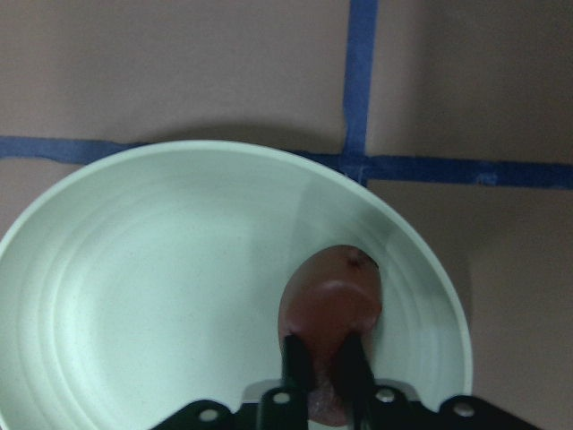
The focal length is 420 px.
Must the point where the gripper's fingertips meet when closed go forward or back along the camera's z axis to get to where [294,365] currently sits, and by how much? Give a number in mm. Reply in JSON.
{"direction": "back", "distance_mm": 26}

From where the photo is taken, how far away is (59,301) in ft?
0.591

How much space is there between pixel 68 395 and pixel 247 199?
0.130 m

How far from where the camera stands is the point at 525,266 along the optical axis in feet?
0.572

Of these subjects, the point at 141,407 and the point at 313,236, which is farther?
the point at 141,407

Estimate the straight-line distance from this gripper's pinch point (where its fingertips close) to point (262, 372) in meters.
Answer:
0.043

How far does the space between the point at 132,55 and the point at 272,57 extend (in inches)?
2.08

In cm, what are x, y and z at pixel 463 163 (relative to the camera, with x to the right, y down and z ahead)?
(6.8, -2.1, 16.3)

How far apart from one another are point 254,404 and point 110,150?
11.2cm

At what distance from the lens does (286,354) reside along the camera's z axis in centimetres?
14.3

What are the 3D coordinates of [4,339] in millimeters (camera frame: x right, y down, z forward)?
(-122, 52, 177)

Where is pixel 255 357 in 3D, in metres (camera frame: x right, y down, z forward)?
(-0.015, 0.065, 0.190)

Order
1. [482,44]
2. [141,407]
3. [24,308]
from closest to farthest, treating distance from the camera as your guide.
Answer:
1. [482,44]
2. [24,308]
3. [141,407]

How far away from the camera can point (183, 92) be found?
159 millimetres

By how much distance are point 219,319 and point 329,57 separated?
0.388 ft

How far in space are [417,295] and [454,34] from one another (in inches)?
3.89

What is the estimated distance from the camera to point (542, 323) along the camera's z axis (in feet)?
0.597

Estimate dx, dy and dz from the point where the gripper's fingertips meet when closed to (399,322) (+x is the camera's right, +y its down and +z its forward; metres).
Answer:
(0.034, -0.013, 0.014)

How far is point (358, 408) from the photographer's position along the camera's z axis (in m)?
0.119

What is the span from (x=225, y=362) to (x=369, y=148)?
11.6 centimetres

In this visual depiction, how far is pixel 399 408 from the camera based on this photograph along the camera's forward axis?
10.9 centimetres

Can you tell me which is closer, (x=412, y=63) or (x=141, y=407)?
(x=412, y=63)

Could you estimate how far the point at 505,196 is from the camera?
0.166 meters

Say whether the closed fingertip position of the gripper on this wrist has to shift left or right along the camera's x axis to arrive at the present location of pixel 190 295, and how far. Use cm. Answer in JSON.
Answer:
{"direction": "left", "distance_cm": 5.6}

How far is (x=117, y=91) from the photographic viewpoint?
16.0 centimetres

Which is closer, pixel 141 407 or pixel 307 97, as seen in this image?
pixel 307 97

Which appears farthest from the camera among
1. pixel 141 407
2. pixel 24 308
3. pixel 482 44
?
pixel 141 407
